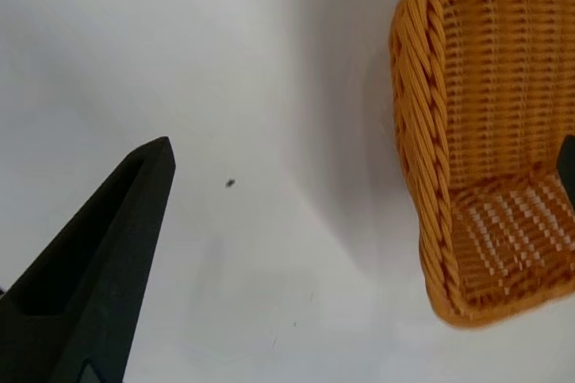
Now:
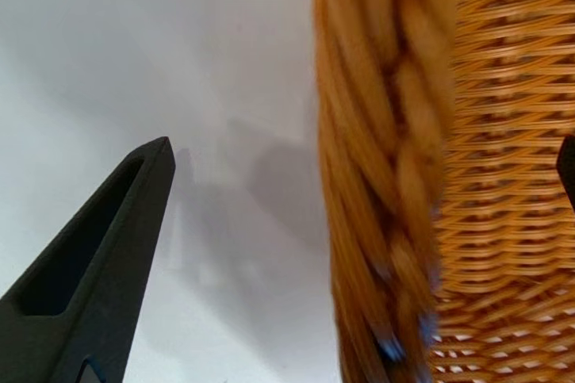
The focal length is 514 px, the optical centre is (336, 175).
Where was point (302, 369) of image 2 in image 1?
[364, 253]
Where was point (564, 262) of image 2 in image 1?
[506, 169]
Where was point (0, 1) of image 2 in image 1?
[233, 41]
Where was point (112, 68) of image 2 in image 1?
[276, 70]
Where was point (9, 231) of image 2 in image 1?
[220, 159]
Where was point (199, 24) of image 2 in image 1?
[315, 47]
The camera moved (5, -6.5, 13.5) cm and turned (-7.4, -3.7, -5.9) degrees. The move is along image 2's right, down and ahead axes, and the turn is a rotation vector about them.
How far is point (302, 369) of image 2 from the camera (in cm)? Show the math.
Same point in image 1: (364, 253)
Lens distortion: small
Without the rotation = (364, 253) rotated by (7.4, 3.7, 5.9) degrees = (392, 190)
Disparity in y = 190 - 369 = -179 px
Pixels from centre = 190 - 175 = 15 px
Depth = (focal length * move down - pixels from centre * move ahead) / disparity = (514 * (-6.5) - 15 * 13.5) / (-179) = (-3341 - 202.5) / (-179) = -3543.5 / (-179) = 19.8 cm
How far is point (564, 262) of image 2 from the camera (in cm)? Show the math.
Same point in image 1: (506, 169)
Lens distortion: small
Without the rotation = (506, 169) rotated by (7.4, 3.7, 5.9) degrees = (548, 121)
Disparity in y = 121 - 262 = -141 px
Pixels from centre = 121 - 175 = -54 px
Depth = (focal length * move down - pixels from centre * move ahead) / disparity = (514 * (-6.5) - (-54) * 13.5) / (-141) = (-3341 - (-729)) / (-141) = -2612 / (-141) = 18.5 cm
